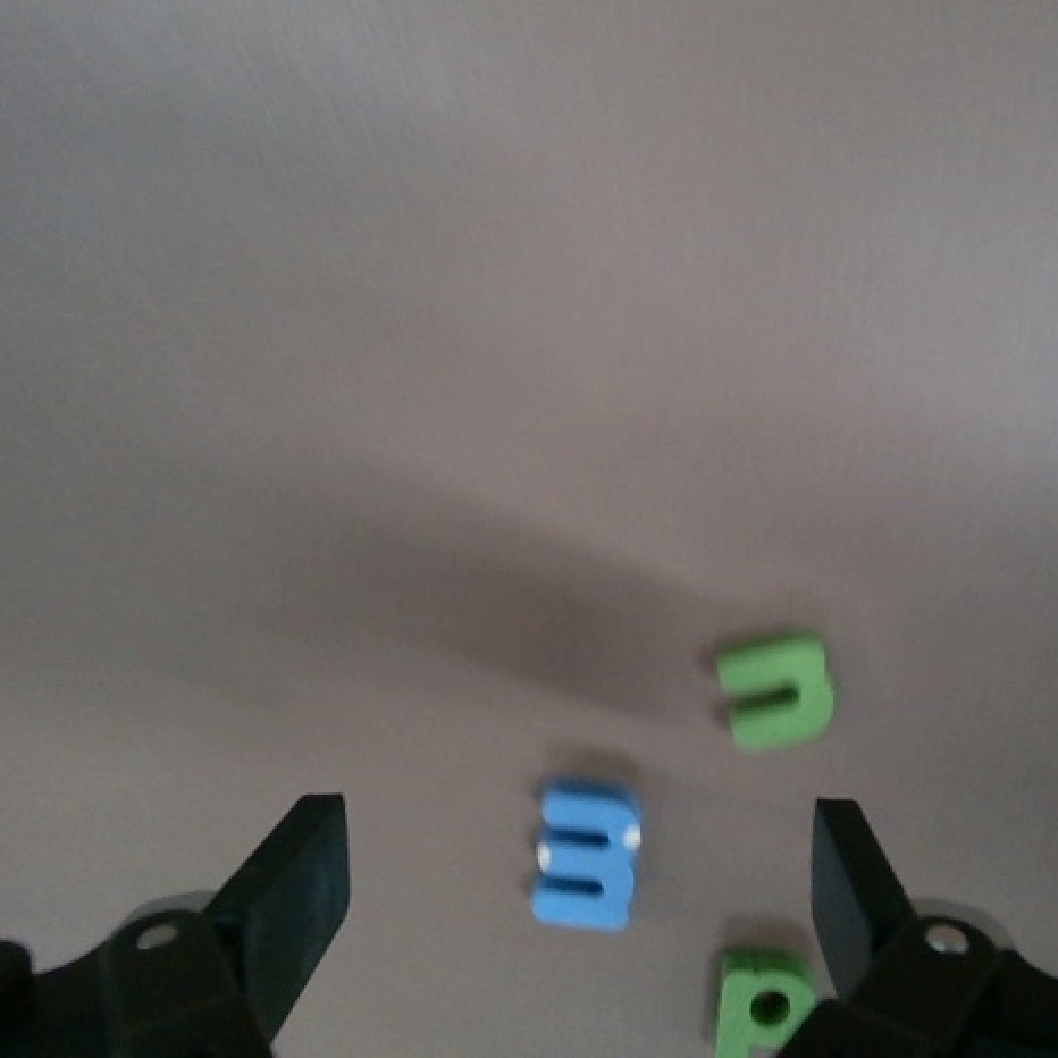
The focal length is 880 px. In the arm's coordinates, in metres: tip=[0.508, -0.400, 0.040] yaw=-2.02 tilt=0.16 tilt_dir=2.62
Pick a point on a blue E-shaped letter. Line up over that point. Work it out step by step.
Blue E-shaped letter: pixel (586, 852)
Where the gripper would land: (592, 734)
Offset right in the picture ≈ -0.002 m
Offset up in the picture ≈ -0.028 m
Picture right, in the arm's axes = (cos(yaw), sin(yaw)) = (cos(-2.02), sin(-2.02)) = (-0.434, -0.901)
Picture up, in the arm's axes = (-sin(yaw), cos(yaw)) = (0.901, -0.434)
Move = offset right · picture right + offset up · picture up = -0.002 · (-0.434, -0.901) + (-0.028) · (0.901, -0.434) = (-0.024, 0.014) m
New position = tip + move = (0.508, -0.400) + (-0.024, 0.014) = (0.484, -0.386) m
Length of the move = √((-0.024)² + 0.014²) = 0.028 m
Lined up already (within 0.02 m)? 0.028 ≥ 0.02, so no
